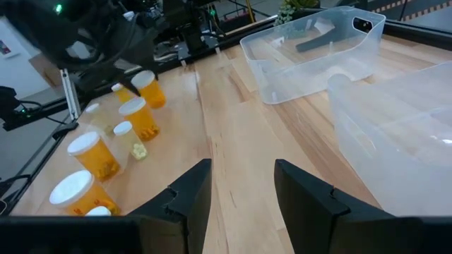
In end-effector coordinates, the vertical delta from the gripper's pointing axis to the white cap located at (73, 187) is 8.9 centimeters down.
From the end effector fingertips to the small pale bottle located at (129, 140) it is 27.8 centimeters.
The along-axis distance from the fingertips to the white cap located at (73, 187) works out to 10.9 centimeters.
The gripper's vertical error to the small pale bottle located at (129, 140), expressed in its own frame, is 8.1 centimeters down.
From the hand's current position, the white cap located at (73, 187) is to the left.
